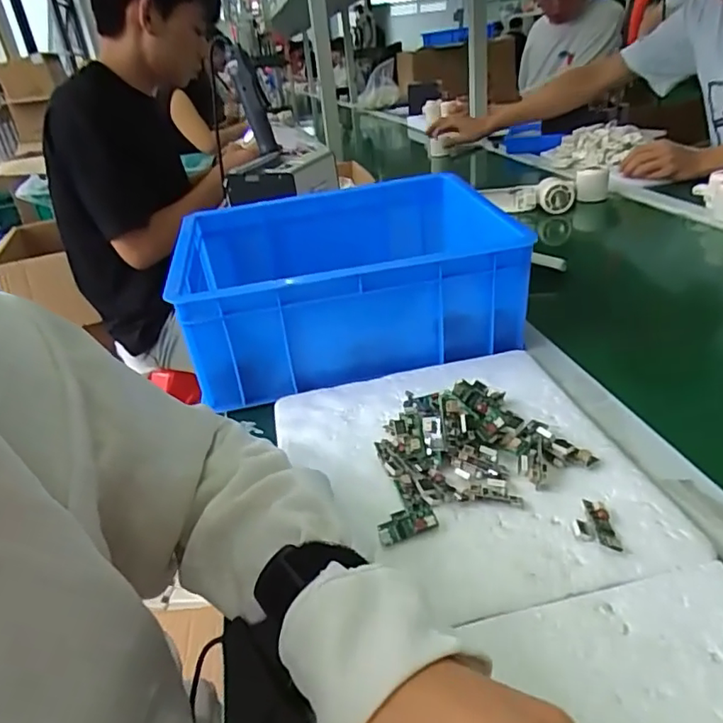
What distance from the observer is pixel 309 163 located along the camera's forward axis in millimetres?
873

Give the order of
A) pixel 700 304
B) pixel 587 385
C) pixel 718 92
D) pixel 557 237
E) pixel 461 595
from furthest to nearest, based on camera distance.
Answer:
1. pixel 700 304
2. pixel 718 92
3. pixel 557 237
4. pixel 587 385
5. pixel 461 595

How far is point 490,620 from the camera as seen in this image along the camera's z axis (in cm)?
30.8

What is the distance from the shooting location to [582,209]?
3.353 feet

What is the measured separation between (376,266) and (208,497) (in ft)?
0.821

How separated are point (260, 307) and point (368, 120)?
7.690ft

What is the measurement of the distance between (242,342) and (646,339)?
1358mm

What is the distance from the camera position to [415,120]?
2049 millimetres

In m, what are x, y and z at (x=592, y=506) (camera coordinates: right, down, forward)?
(0.147, 0.092, 0.358)

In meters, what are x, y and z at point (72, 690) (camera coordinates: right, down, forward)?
(-0.116, 0.132, 0.227)

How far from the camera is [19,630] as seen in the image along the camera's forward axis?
208 mm

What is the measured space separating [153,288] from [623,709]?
3.304 feet

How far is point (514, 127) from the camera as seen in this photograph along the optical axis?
1.445 meters

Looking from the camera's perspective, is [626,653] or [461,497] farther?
[461,497]

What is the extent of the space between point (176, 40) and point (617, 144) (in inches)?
35.04

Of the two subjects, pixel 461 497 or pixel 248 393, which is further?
pixel 248 393

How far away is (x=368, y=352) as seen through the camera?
21.67 inches

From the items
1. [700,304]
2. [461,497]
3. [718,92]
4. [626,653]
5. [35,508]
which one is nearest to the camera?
[35,508]

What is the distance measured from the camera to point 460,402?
424mm

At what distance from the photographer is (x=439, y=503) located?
38.3cm

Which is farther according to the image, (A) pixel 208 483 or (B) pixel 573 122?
(B) pixel 573 122

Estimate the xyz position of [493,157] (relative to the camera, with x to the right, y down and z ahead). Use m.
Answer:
(0.362, -0.559, 1.544)

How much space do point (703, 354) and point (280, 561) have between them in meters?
1.524
